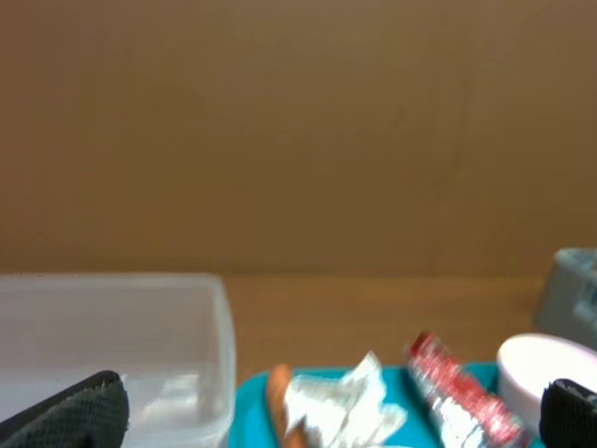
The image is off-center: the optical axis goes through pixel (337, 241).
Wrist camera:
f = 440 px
What would the camera-frame (x right, y down, z forward) coordinates of the red wrapper be, in cm, if you shifted the origin to the gripper's fingertips?
=> (12.1, 12.2, 25.1)
